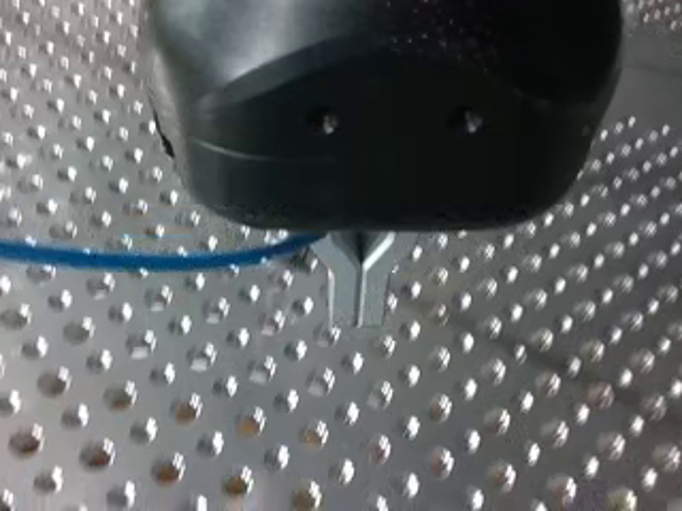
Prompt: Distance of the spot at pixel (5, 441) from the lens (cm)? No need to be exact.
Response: 18

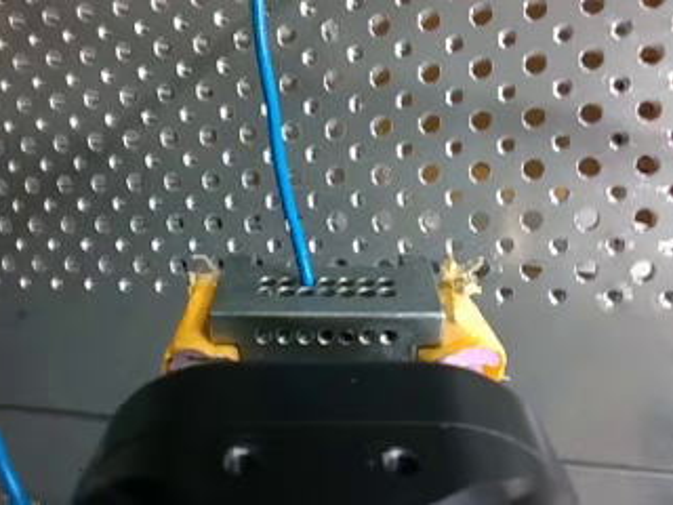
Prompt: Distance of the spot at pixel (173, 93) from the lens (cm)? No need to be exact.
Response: 29

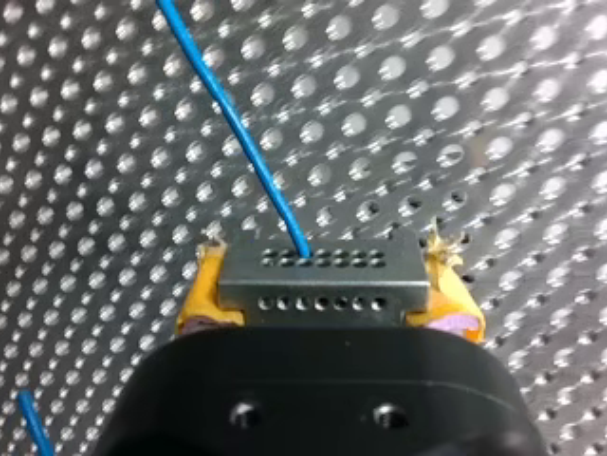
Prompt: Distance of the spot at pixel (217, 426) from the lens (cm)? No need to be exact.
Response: 7

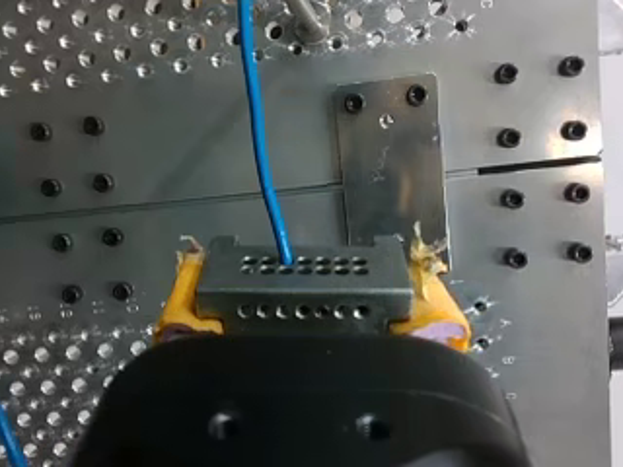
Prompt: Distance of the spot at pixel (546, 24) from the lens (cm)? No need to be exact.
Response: 28

